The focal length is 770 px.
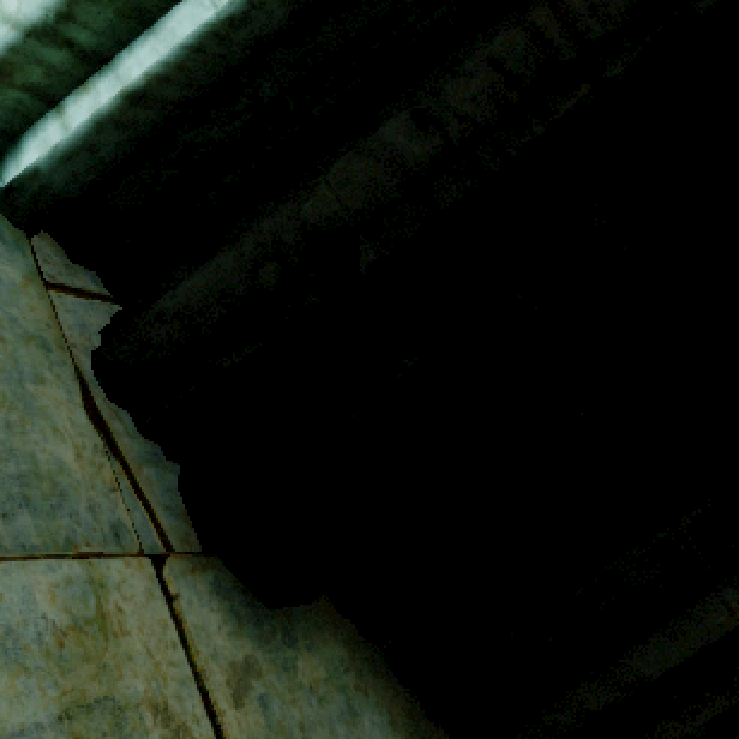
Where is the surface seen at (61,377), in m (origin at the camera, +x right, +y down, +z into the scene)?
(-0.55, 0.00, 1.43)

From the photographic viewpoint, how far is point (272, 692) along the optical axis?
138cm

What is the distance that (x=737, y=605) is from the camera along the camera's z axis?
1613mm

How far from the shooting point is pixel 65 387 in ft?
4.67

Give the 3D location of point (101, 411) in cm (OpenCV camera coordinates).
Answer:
(-50, 6, 149)

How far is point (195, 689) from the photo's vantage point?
1223 millimetres

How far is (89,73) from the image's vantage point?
161cm

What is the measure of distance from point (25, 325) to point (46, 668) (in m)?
0.65

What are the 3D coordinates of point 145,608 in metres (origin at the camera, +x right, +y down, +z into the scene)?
(-0.33, 0.34, 1.23)

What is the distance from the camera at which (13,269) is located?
4.92 feet

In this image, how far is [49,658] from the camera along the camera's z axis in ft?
3.38

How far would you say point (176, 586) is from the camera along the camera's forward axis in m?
1.33

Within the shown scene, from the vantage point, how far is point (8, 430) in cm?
124
